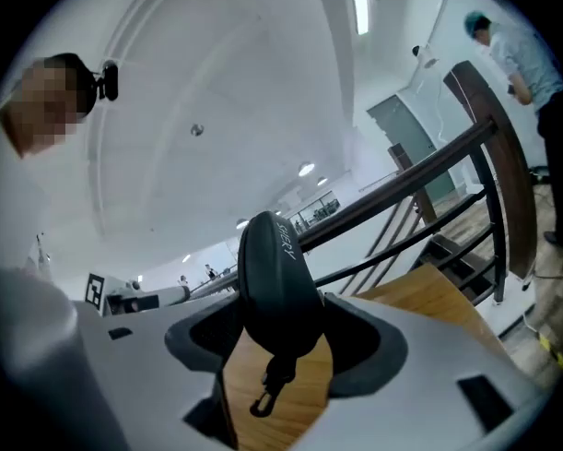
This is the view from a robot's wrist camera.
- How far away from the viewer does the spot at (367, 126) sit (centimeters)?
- 212.4 centimeters
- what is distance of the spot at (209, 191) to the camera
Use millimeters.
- 3673 millimeters
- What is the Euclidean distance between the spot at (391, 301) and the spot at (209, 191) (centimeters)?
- 427.9 centimeters
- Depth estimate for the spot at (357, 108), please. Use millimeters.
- 2088 millimeters
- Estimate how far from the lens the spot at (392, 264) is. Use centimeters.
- 153.2 centimeters
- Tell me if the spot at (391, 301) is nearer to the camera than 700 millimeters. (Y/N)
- Y
